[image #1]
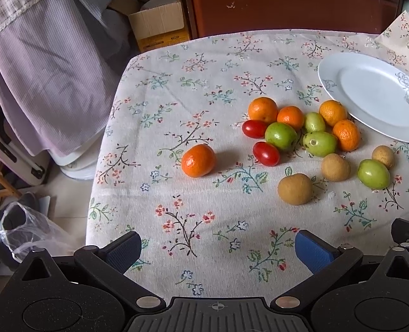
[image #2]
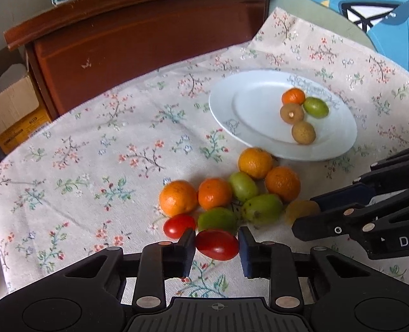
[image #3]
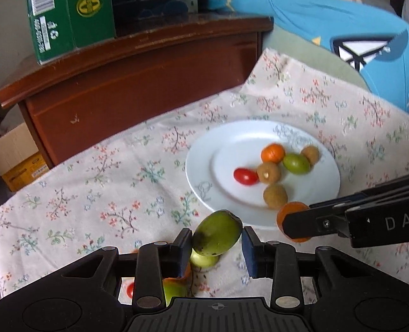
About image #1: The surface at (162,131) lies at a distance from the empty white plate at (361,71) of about 32.3 centimeters.
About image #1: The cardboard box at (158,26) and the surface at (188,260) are 50.5 centimeters apart.
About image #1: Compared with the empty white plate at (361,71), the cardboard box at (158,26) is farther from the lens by 17.6 centimeters.
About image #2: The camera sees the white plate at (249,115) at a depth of 29.7 centimeters.
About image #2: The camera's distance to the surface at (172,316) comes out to 5.2 centimeters.
